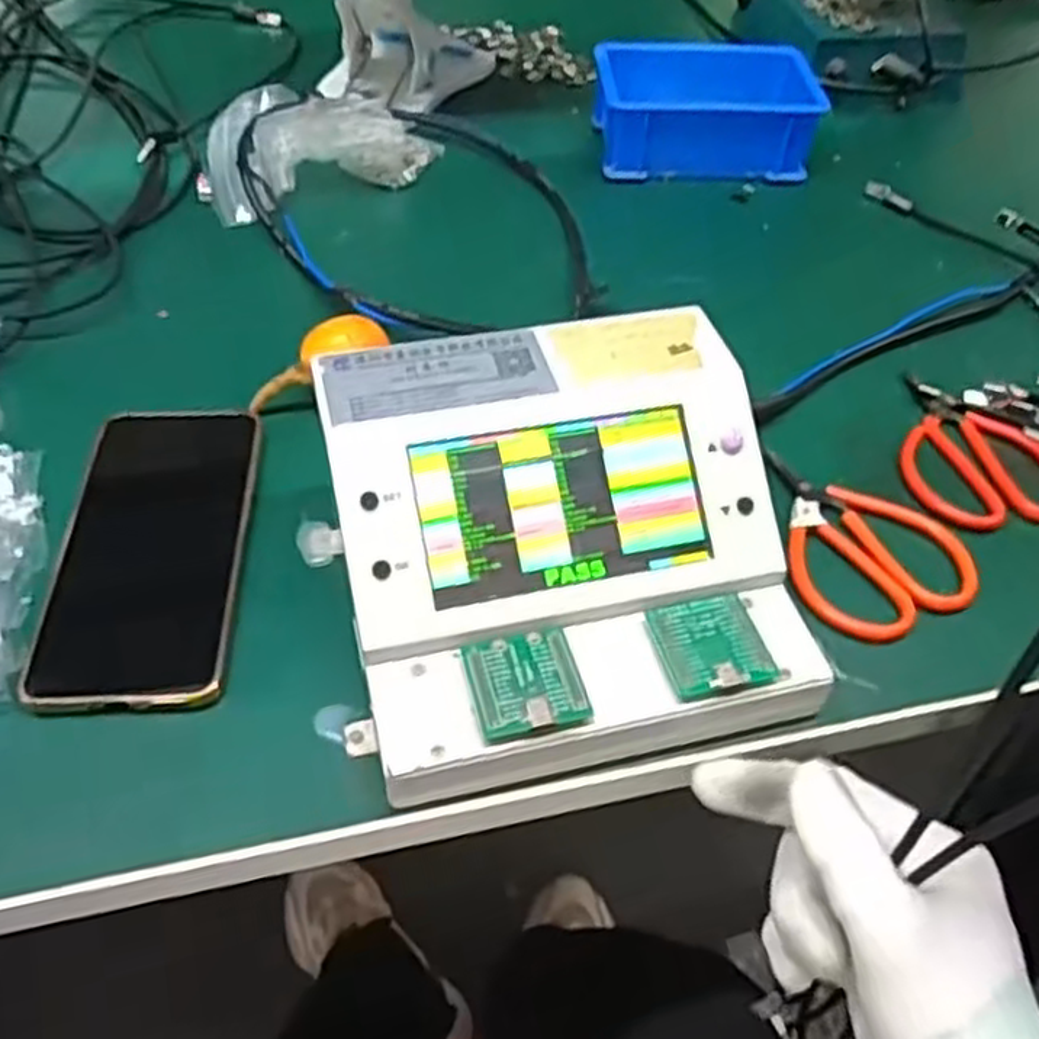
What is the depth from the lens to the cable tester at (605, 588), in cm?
38.1
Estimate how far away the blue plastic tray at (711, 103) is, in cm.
65.6
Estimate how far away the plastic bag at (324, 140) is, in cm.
63.4
